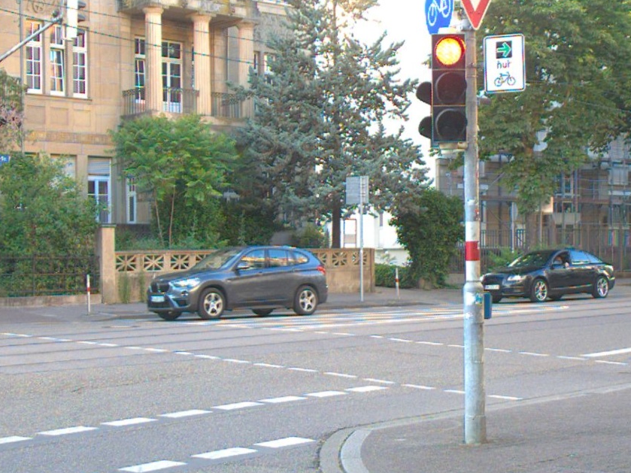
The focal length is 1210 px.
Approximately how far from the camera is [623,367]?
1618cm

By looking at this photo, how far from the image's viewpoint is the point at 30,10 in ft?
126

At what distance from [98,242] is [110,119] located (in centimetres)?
824

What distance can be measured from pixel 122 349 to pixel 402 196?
2136 centimetres

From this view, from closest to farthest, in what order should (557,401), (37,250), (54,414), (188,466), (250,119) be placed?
(188,466) → (54,414) → (557,401) → (37,250) → (250,119)

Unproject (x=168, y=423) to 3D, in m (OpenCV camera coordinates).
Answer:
(-1.33, 1.61, 10.97)

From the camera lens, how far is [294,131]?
39177 millimetres

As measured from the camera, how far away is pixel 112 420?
11197mm

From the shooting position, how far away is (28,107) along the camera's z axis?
38.3 metres

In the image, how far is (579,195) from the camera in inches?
2388

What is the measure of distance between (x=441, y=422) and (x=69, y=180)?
2419 centimetres

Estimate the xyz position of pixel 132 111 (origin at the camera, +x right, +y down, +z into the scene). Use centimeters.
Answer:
(-615, -401, 4109)

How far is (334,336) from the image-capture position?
20.8 m

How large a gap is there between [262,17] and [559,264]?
16.6 meters

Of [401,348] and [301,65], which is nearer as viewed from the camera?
[401,348]

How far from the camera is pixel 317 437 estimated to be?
33.1 ft

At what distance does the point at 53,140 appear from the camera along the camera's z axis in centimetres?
3879

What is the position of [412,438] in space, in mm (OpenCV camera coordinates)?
(806, 1603, 10059)

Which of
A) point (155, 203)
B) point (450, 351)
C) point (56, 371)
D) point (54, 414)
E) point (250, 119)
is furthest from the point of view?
point (250, 119)

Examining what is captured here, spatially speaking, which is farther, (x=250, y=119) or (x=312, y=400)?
(x=250, y=119)

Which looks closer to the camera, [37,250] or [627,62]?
[37,250]

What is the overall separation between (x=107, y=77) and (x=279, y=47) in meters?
5.88

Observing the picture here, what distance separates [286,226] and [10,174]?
10647 mm
